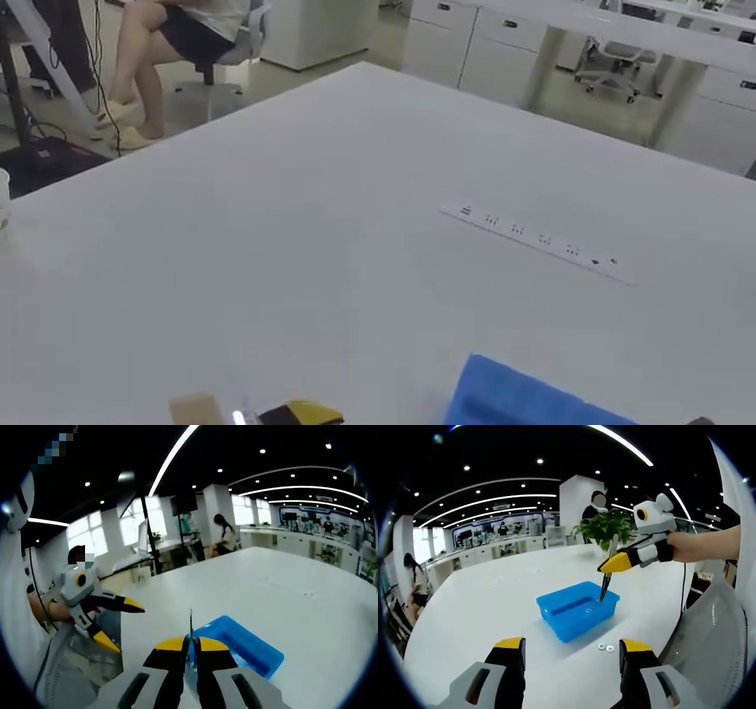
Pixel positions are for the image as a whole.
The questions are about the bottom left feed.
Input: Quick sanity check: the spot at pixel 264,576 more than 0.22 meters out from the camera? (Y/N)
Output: Y.
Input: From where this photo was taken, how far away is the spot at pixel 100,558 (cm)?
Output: Estimated at 339.1 centimeters.
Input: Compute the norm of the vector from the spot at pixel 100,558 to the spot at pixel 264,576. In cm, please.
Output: Around 450.0 centimeters, point to point.
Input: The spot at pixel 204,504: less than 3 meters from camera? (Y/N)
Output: N.
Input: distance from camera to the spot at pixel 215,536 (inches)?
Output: 161.0 inches, roughly.
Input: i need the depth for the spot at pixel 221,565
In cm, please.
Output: Roughly 72.7 centimeters.
